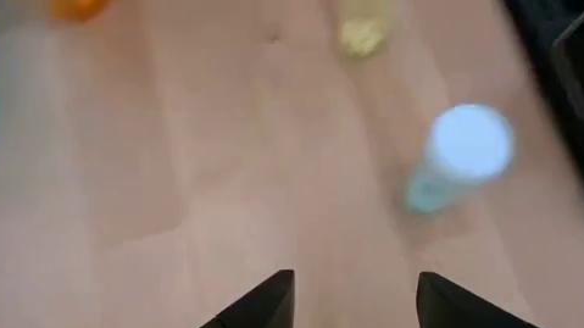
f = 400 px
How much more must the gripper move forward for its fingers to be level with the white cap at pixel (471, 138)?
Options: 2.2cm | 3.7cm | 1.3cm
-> 3.7cm
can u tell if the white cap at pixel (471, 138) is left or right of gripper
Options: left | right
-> right
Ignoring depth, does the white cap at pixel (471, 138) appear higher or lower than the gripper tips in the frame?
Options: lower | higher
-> higher
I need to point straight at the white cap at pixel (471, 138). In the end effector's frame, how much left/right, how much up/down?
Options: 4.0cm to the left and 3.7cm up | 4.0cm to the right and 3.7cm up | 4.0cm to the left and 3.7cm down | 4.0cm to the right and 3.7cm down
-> 4.0cm to the right and 3.7cm up
